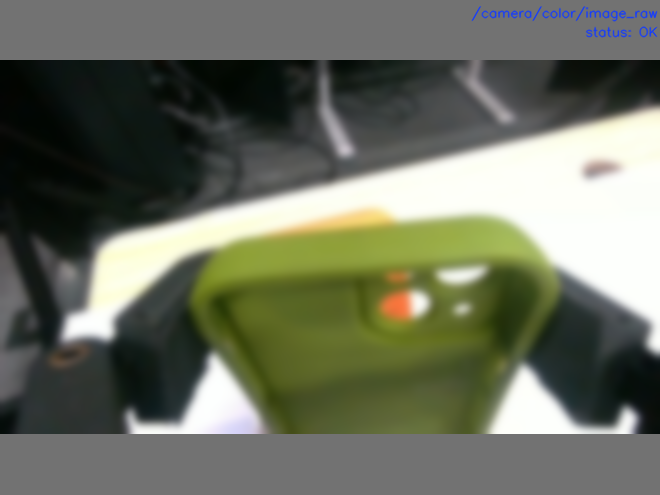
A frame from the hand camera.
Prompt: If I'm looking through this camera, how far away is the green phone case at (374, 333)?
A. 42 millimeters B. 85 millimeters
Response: B

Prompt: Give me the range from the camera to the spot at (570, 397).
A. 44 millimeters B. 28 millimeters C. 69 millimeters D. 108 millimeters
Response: C

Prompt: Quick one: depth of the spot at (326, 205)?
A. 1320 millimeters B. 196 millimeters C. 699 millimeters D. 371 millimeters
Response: D

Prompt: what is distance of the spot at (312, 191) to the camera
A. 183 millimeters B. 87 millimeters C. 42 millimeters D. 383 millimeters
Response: D

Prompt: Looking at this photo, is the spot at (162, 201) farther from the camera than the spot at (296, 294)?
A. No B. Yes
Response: B

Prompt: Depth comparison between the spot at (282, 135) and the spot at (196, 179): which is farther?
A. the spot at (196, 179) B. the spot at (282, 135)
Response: B

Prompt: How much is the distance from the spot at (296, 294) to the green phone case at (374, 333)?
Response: 24 millimeters.

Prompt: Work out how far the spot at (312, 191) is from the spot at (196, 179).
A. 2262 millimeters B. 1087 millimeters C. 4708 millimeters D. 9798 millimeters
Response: B

